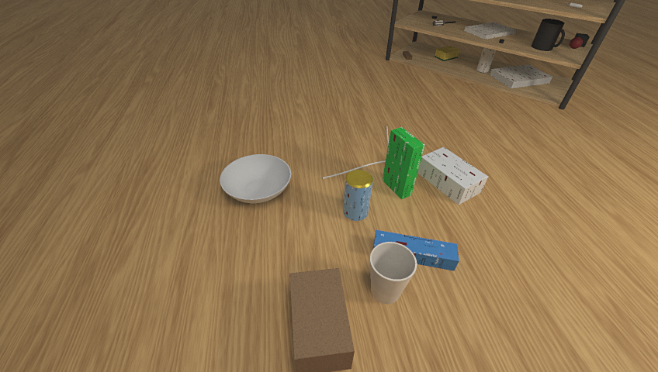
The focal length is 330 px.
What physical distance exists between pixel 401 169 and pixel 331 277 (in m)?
0.366

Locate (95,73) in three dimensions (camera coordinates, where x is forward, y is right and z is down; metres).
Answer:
(1.452, -1.032, -0.500)

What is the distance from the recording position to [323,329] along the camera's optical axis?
21.65 inches

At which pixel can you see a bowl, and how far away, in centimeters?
(255, 178), 94.3 centimeters

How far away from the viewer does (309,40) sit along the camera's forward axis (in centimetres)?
181.6

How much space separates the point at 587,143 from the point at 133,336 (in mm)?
1413

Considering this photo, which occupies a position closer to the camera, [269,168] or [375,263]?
[375,263]

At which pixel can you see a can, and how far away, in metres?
[357, 194], 0.770 metres

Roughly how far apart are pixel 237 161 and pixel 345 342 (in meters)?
0.585

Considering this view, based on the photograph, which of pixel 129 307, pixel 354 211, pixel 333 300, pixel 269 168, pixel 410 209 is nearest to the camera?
pixel 333 300

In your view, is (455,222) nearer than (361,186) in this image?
No

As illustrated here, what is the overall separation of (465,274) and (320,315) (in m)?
0.356

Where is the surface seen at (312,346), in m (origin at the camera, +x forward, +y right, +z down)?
(0.529, -0.027, 0.260)

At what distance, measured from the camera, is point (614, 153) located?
1.082 m

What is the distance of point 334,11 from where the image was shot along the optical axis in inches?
89.03

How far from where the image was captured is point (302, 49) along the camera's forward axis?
171.8 cm

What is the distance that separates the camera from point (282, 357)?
59.1 cm

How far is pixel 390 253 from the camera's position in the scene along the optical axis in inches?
26.26

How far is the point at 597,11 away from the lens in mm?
1157

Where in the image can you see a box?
[402,162]
